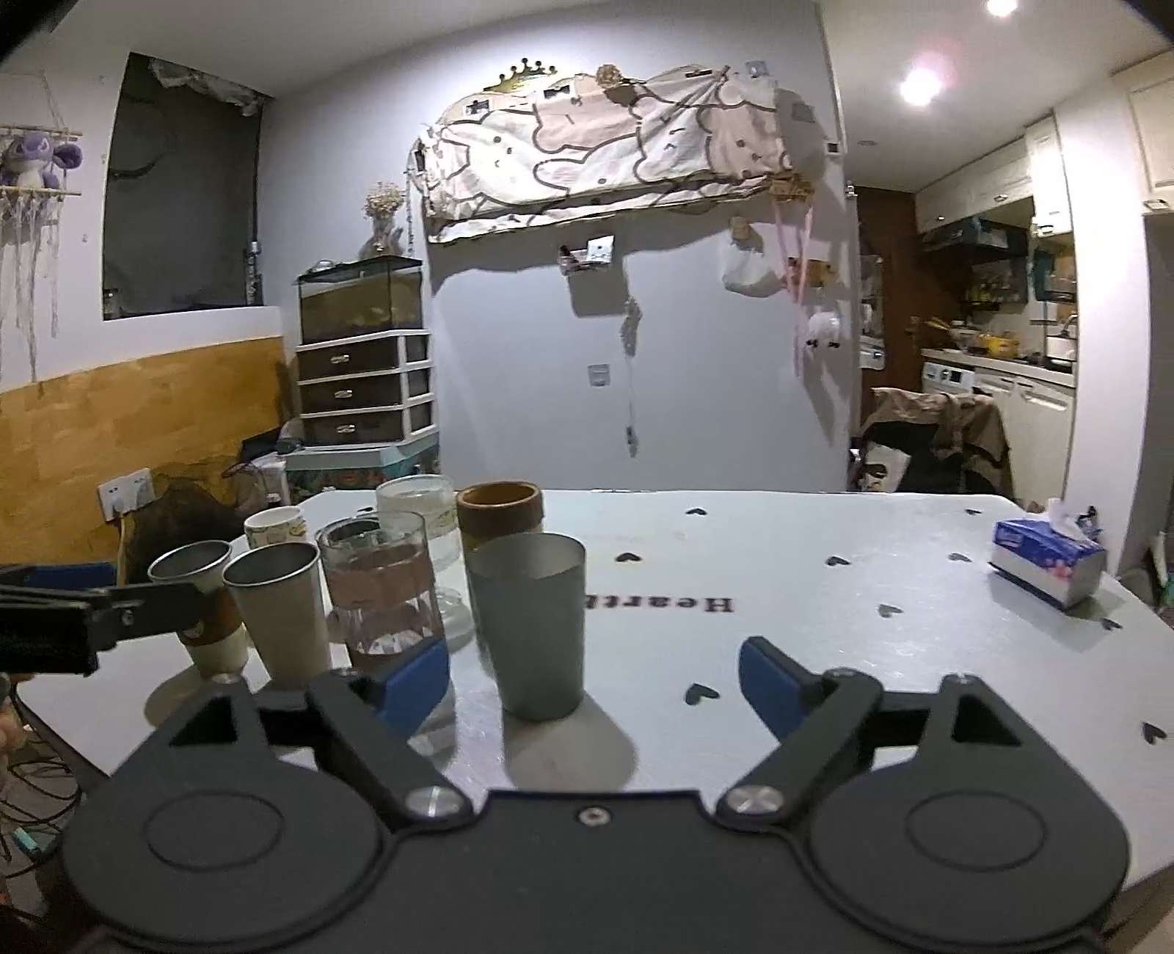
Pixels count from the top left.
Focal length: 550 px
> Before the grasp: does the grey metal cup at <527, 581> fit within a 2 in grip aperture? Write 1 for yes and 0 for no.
0
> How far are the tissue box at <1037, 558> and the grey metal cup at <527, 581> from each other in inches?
roughly 19.3 in
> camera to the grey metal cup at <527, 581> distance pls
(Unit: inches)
Roughly 12.0 in from the viewpoint.
